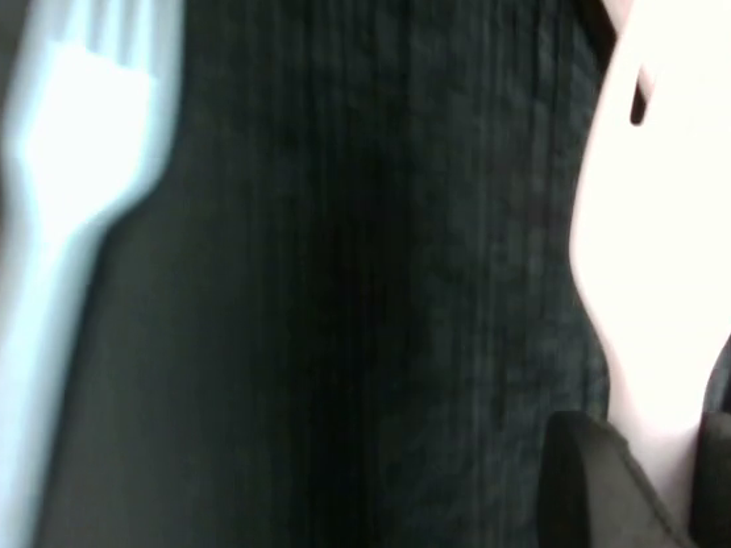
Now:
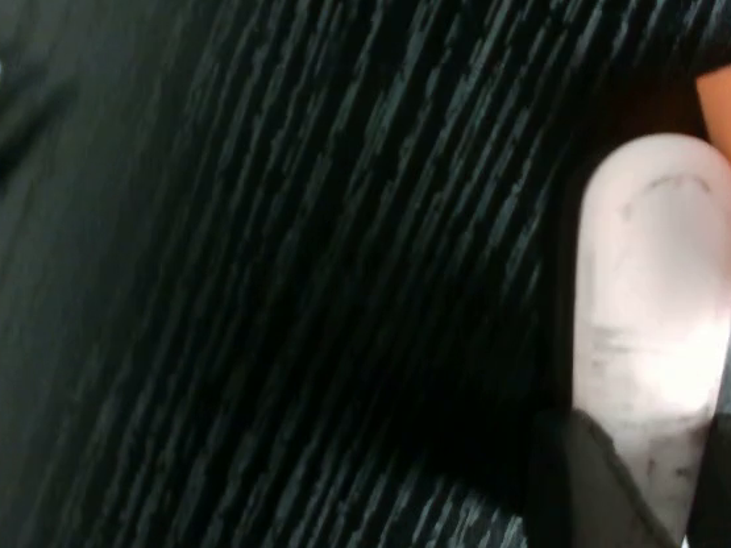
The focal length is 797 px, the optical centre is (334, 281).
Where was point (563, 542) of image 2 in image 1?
on the gripper
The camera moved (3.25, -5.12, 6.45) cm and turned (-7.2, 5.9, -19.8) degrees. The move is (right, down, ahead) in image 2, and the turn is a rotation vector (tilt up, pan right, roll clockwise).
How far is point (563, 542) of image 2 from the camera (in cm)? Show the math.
Same point in image 1: it moves with the camera, so can't triangulate
Estimated depth ≈ 8.2 cm
